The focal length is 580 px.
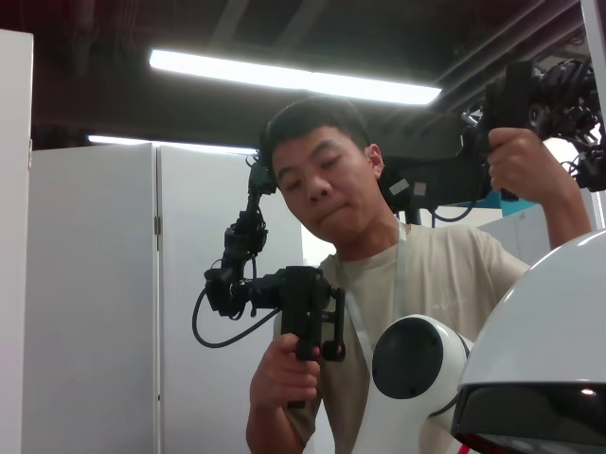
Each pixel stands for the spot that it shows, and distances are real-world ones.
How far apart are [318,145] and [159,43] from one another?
4139 mm

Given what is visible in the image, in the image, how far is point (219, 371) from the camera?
1308 millimetres

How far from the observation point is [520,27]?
4441mm

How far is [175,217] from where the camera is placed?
4.488ft

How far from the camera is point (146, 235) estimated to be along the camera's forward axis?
133.9cm

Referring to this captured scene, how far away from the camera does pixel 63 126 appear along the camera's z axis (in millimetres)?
4819

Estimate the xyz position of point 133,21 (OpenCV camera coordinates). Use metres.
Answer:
(-1.204, -1.542, 4.278)

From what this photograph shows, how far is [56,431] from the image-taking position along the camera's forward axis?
4.005ft

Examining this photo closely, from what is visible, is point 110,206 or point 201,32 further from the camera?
point 201,32

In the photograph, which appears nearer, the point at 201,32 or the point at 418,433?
the point at 418,433

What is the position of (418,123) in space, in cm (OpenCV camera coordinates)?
(123.9, -109.9, 592.0)

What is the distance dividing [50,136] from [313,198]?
15.679 feet

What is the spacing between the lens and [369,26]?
458.7 centimetres

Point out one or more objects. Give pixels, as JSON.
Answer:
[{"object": "person", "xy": [350, 284]}]

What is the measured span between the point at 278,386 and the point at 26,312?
821 mm

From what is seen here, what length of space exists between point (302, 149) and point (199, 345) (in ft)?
2.126

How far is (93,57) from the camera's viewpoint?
4.832 metres

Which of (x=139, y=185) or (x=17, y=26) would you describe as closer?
(x=139, y=185)
